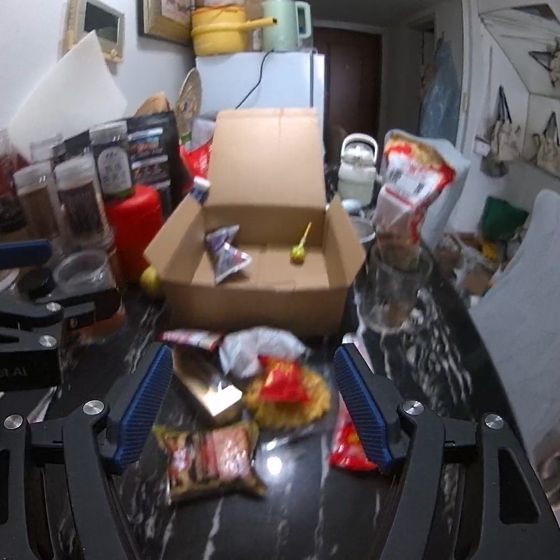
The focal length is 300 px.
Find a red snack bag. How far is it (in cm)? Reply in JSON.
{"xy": [282, 385], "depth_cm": 26.2}
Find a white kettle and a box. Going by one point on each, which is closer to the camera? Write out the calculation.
White kettle: pixel (357, 172), depth ≈ 70.0 cm
Box: pixel (266, 171), depth ≈ 56.2 cm
Compare the depths: 56.2 < 70.0
Closer to the camera: box
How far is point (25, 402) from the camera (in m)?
0.275
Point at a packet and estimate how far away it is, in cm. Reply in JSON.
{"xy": [206, 462], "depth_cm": 22.5}
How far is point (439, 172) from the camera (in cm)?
41.4
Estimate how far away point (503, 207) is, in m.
1.589
